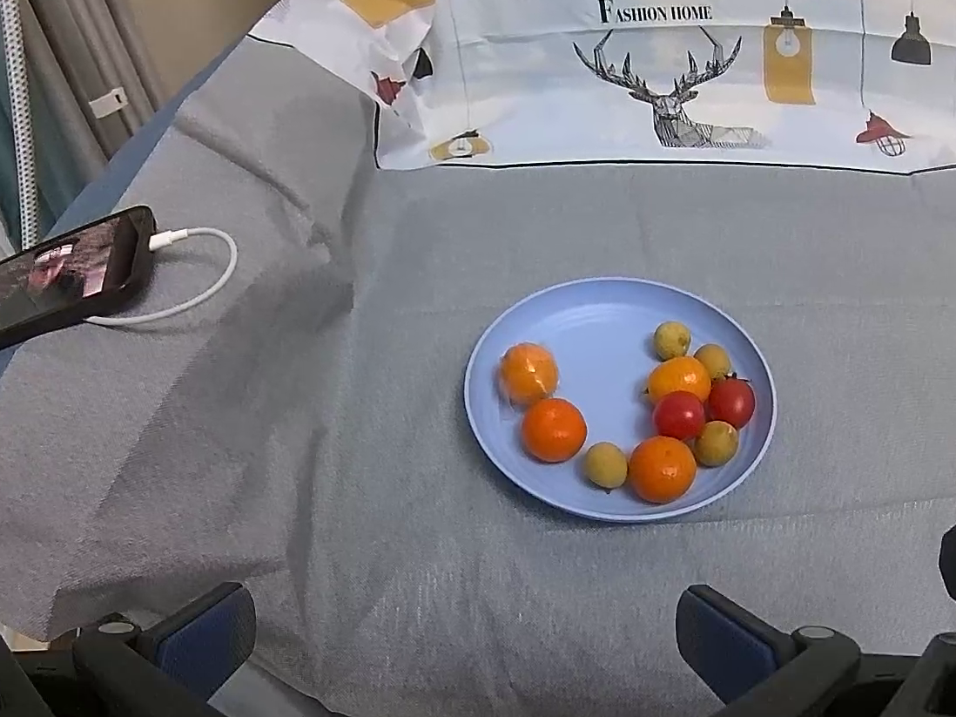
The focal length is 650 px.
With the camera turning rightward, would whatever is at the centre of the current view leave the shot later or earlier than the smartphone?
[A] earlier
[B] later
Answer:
B
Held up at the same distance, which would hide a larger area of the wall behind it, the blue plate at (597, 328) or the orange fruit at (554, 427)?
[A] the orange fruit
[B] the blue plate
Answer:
B
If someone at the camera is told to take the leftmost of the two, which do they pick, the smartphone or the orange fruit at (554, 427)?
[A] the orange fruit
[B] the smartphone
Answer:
B
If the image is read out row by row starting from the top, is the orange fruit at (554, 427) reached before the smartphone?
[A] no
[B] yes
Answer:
A
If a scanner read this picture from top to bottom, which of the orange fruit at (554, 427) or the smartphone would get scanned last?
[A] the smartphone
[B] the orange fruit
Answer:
B
